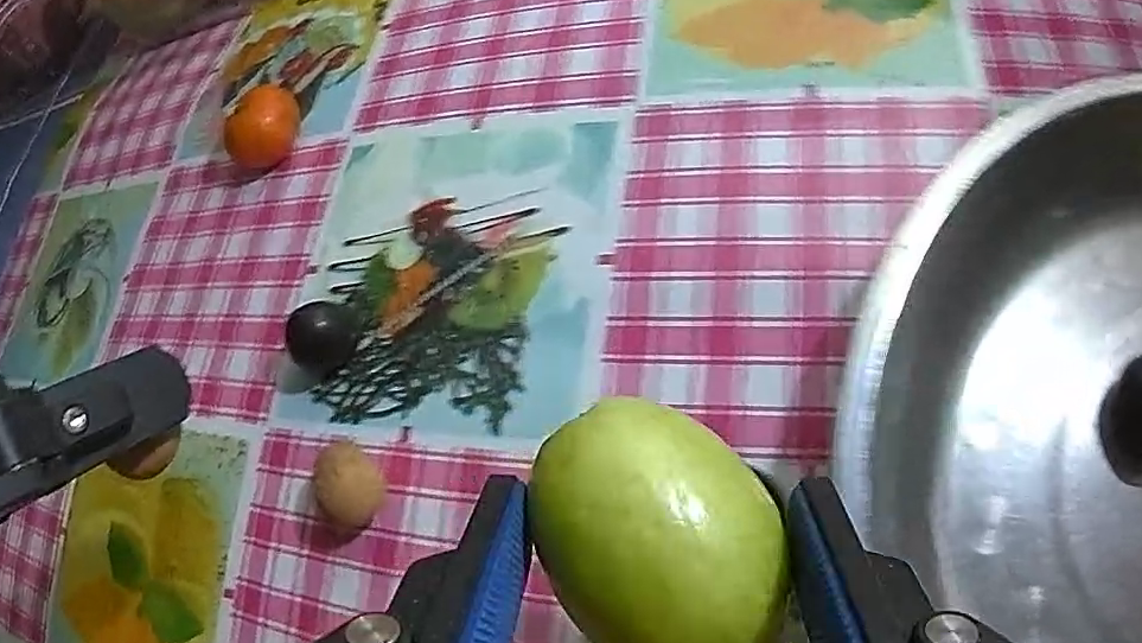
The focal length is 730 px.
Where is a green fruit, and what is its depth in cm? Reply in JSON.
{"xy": [658, 534], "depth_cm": 10.6}
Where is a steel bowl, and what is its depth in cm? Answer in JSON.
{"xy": [1120, 218], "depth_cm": 19.0}
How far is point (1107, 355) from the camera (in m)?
0.180
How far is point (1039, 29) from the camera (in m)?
0.229
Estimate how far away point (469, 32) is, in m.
0.287
